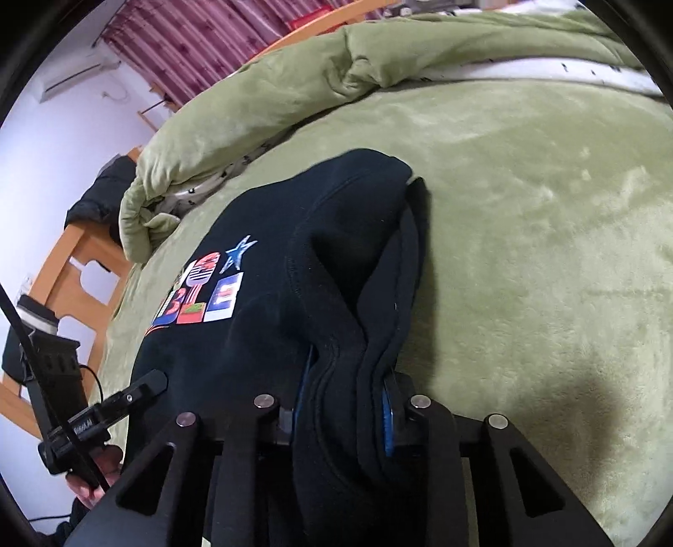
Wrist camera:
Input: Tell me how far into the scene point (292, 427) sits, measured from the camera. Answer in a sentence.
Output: Seen from the camera, point (292, 427) lies at a depth of 6.9 centimetres.
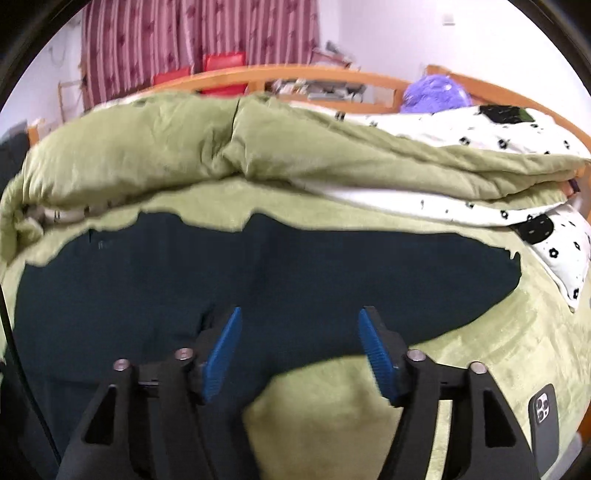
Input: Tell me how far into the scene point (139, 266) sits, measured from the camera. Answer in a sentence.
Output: Seen from the camera, point (139, 266) lies at a depth of 27.1 centimetres.
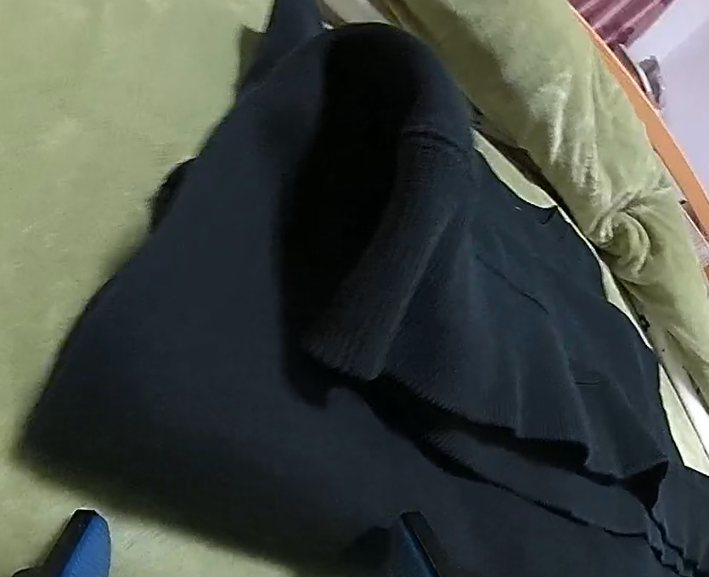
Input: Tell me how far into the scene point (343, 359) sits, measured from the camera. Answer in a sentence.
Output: Seen from the camera, point (343, 359) lies at a depth of 11.8 centimetres.
